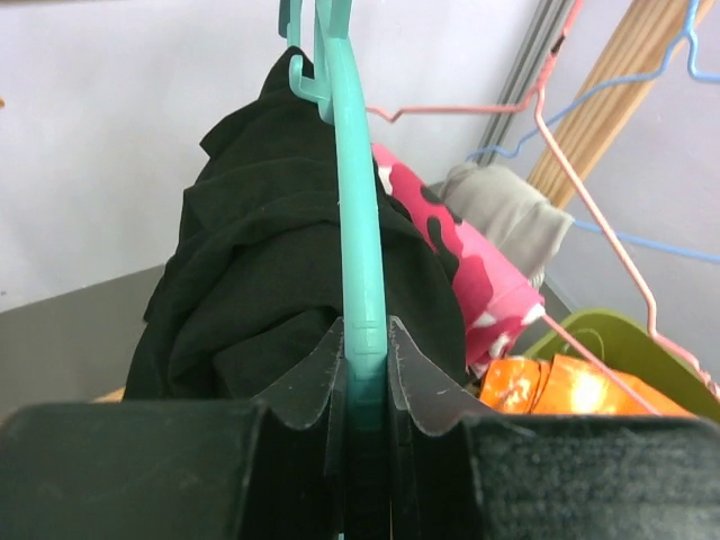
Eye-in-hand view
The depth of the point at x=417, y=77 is 68 centimetres.
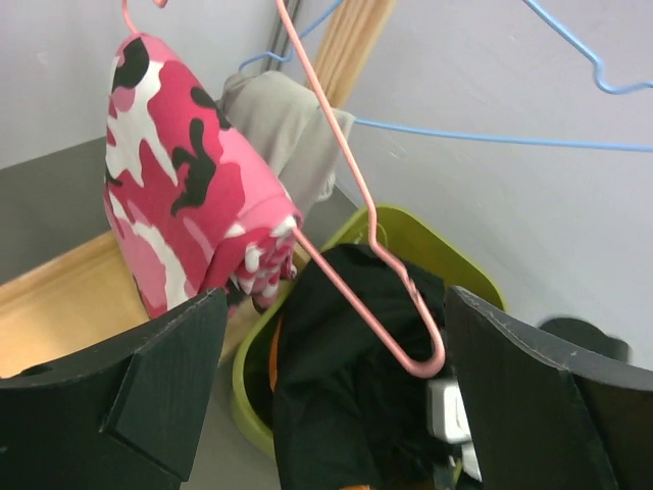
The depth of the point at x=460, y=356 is 13 centimetres.
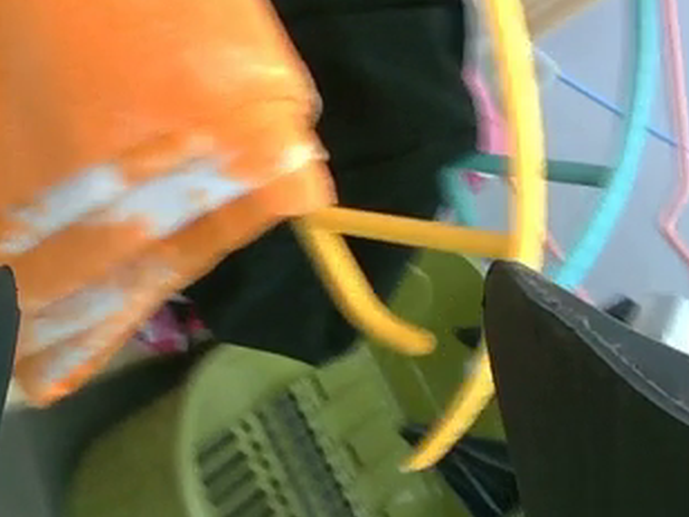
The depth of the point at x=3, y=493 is 55 centimetres.
